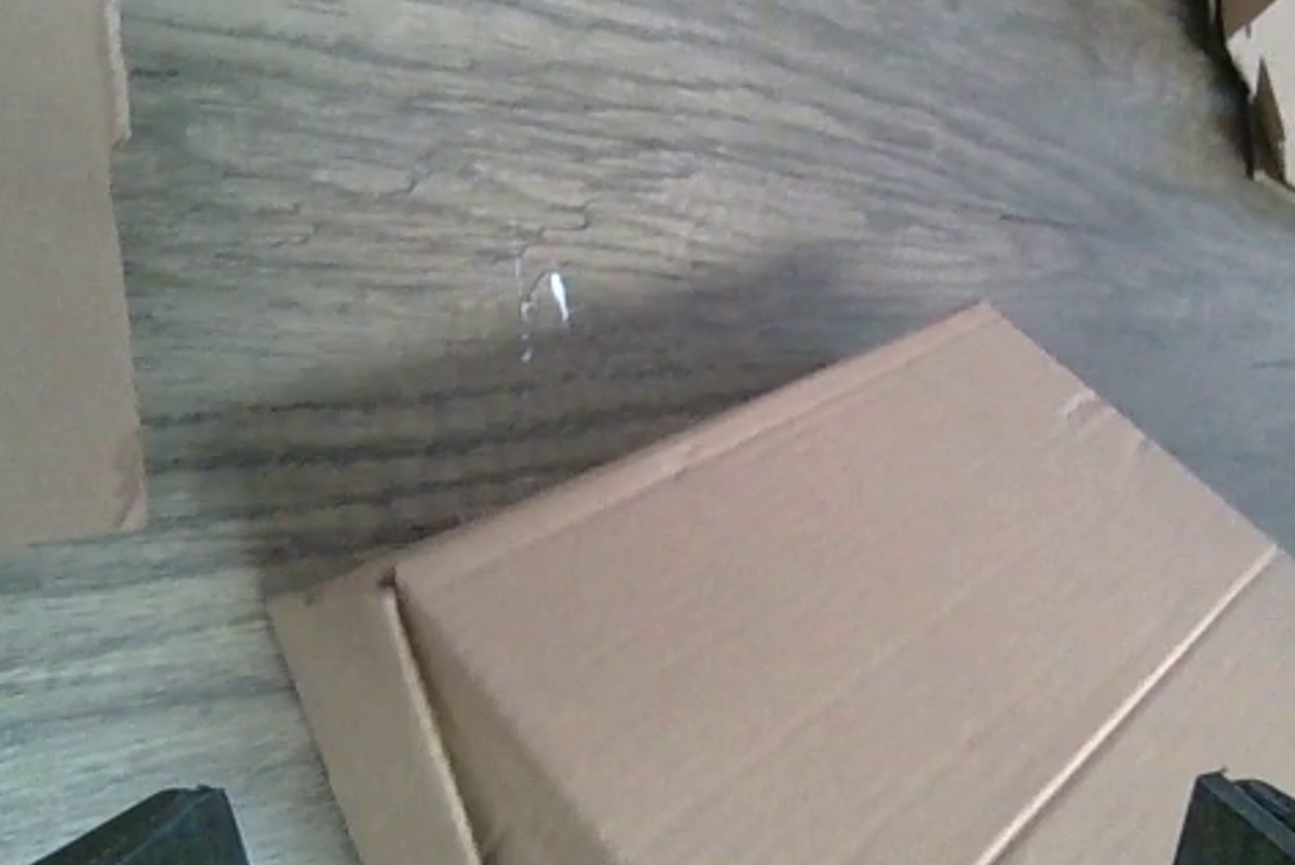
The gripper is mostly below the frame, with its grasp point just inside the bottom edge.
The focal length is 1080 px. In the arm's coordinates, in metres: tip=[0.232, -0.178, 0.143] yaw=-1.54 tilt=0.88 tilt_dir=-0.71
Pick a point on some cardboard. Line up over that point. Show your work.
Cardboard: pixel (783, 745)
Spot straight below the gripper: (245, 740)
Gap right in the picture ~ 0.055 m
Gap up in the picture ~ 0.001 m
Picture right, in the arm's axes = (cos(yaw), sin(yaw)) = (cos(-1.54), sin(-1.54)) = (0.031, -1.000)
Picture up, in the arm's axes = (-sin(yaw), cos(yaw)) = (1.000, 0.031)
Move = gap right * picture right + gap up * picture up = 0.055 * (0.031, -1.000) + 0.001 * (1.000, 0.031) = (0.003, -0.055) m
Goal = tip + move = (0.232, -0.178) + (0.003, -0.055) = (0.235, -0.233) m
Distance to move = sqrt(0.003**2 + (-0.055)**2) = 0.055 m
Lined up before the move (within 0.02 m)? 0.055 >= 0.02, so no
